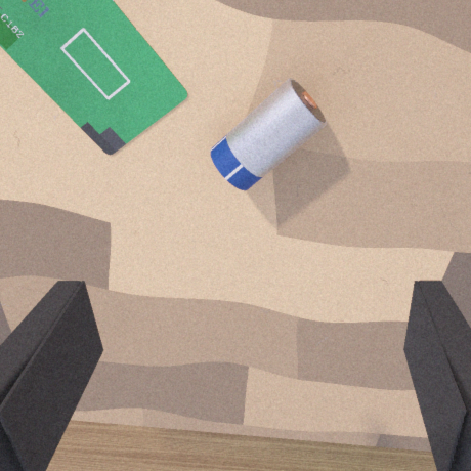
Operator: which direction should the robot hand go, and how much, to face pixel (284, 22) straight on
I need it in centimetres. Answer in a sentence.
Robot: The horizontal and vertical correction to target pixel (284, 22) is 0.6 centimeters right and 4.9 centimeters up.
Operator: Gripper-to-card @ (86, 63) alignment offset, please. I need it in centimetres. Answer in a sentence.
Robot: The in-plane displacement between the gripper axis and the card @ (86, 63) amounts to 8.3 centimeters left and 3.2 centimeters up.
Operator: In this image, how far are the gripper's fingertips from the battery @ (267, 135), in centimetres? Answer in a sentence.
Robot: Distance from the claw tips to the battery @ (267, 135) is estimated at 11.5 centimeters.
Operator: How far does the hand have to reach forward to get level with the card @ (86, 63), in centimetres? Answer in a sentence.
Robot: The remaining forward travel before the fingers are even with the card @ (86, 63) is 13.8 centimeters.
Operator: If we only count the gripper's forward direction, how far is pixel (284, 22) from the fingertips, in centimetres? Answer in a sentence.
Robot: Only counting the approach direction, pixel (284, 22) is forward of the fingertip plane by 13.8 centimeters.
